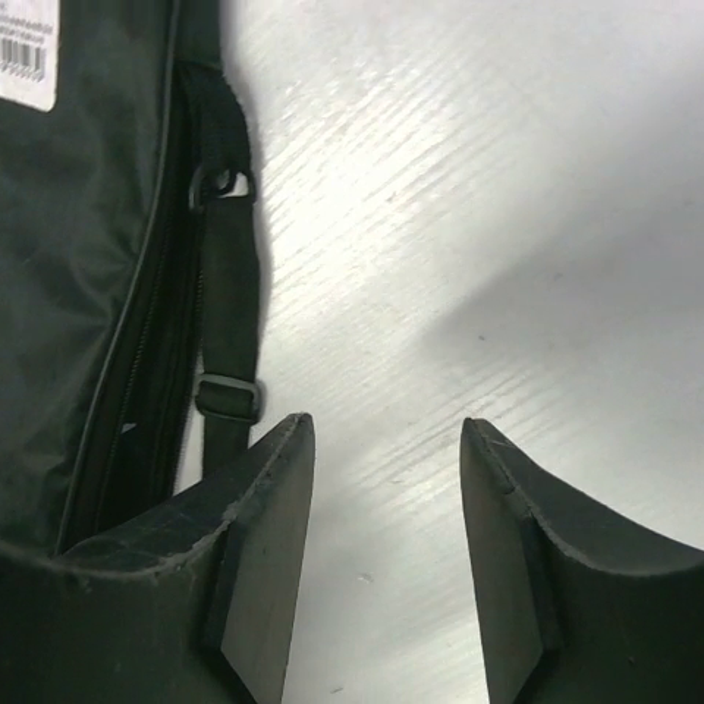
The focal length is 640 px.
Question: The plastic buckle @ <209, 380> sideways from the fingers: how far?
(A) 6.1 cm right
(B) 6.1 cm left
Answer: (B) 6.1 cm left

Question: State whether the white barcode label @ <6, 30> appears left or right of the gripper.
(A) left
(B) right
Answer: (A) left

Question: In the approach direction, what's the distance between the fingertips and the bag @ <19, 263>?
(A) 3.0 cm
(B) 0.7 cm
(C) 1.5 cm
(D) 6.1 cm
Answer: (D) 6.1 cm

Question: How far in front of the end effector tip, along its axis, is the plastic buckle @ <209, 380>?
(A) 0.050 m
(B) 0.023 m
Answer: (A) 0.050 m

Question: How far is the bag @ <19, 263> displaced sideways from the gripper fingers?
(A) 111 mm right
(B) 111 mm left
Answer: (B) 111 mm left

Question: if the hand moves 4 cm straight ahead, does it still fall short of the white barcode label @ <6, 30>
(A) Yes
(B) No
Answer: (A) Yes

